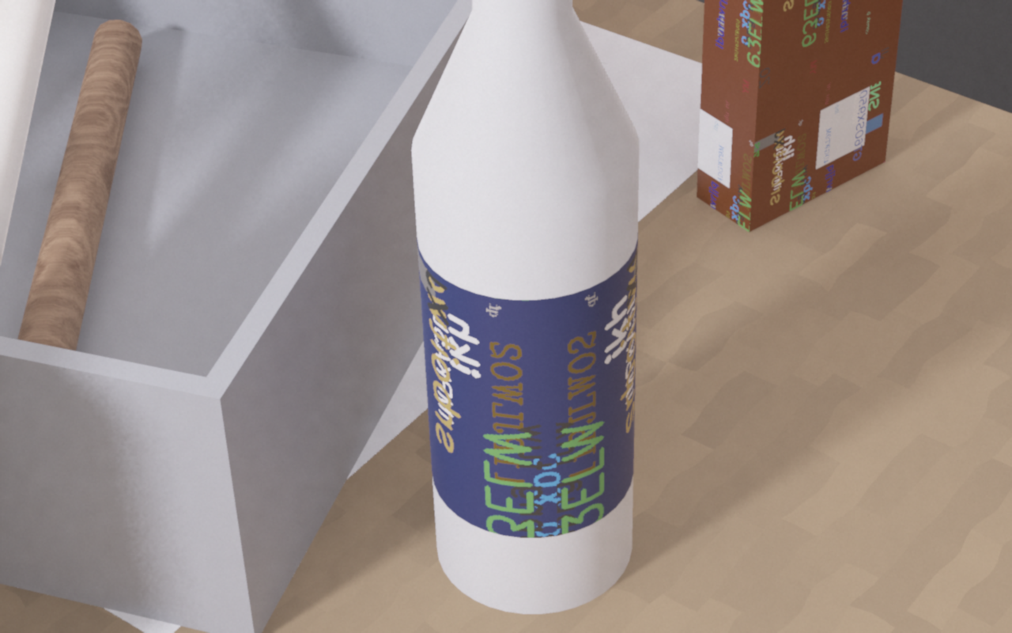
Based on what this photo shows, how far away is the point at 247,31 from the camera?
3.603 feet

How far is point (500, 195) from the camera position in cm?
66.3

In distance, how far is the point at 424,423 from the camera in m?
0.865

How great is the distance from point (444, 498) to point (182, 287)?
22.4cm

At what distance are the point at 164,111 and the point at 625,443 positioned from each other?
0.396 metres

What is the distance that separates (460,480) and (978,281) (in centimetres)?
30.0

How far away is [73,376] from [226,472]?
62 millimetres

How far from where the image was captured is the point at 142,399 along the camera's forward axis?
0.709 metres

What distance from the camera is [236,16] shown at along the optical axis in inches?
43.08

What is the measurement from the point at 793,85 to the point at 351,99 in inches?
9.55

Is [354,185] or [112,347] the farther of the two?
[112,347]

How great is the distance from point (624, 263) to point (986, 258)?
0.991ft

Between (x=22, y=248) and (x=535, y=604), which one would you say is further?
(x=22, y=248)

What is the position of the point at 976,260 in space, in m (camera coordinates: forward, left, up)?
(0.943, -0.214, 0.025)

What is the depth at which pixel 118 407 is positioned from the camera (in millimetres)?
715

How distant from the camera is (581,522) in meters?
0.756

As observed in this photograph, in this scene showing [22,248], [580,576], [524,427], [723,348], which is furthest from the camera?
[22,248]

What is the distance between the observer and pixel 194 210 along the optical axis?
3.225 feet

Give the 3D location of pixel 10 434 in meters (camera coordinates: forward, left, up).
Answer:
(0.742, 0.177, -0.042)

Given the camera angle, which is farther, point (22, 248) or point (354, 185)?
point (22, 248)

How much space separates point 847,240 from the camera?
3.138ft

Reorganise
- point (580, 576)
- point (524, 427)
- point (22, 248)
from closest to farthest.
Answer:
1. point (524, 427)
2. point (580, 576)
3. point (22, 248)

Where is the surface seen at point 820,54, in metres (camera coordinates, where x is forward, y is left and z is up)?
(0.929, -0.141, 0.117)
